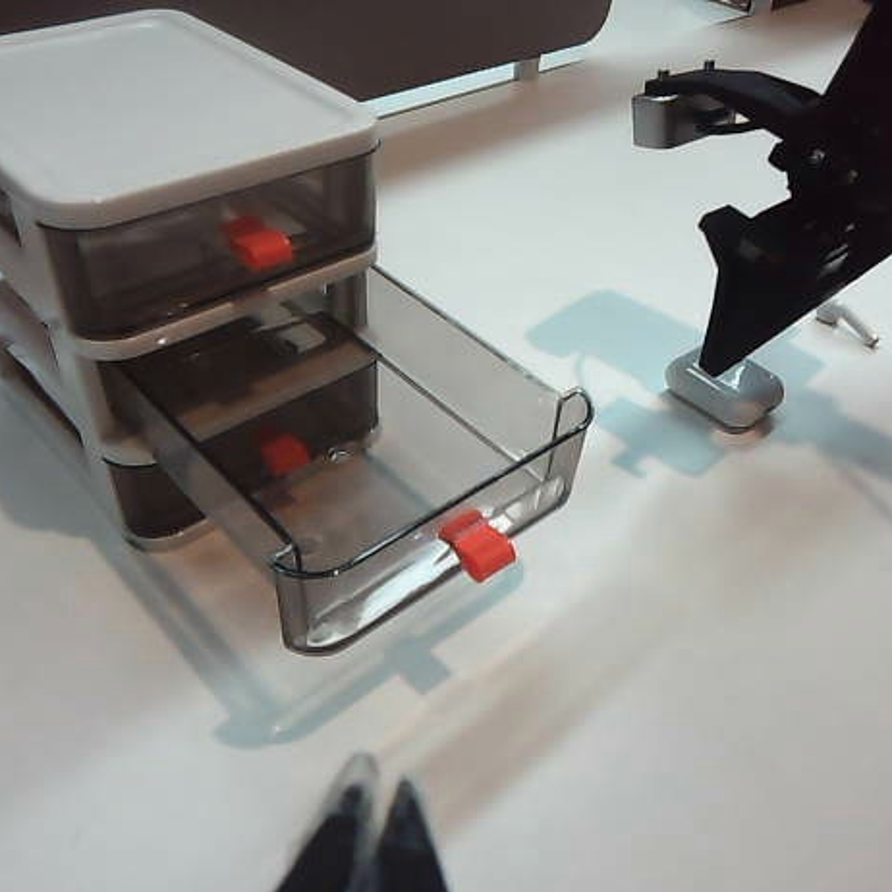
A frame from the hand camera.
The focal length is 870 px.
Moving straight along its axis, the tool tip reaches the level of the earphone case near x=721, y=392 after 348 mm.
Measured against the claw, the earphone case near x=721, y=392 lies right.
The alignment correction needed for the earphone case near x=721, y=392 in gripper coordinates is 138 mm right and 106 mm down.
